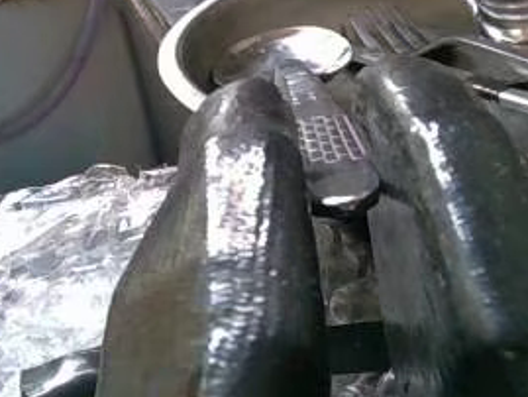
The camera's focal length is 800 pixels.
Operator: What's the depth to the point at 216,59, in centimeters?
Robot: about 22.7 cm
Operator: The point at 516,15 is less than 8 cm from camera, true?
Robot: no
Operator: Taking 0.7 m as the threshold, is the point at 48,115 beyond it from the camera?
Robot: no
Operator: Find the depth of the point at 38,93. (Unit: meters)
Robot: about 0.545 m
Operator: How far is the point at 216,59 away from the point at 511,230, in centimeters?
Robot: about 17.0 cm
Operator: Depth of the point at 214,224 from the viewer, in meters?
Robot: about 0.067 m
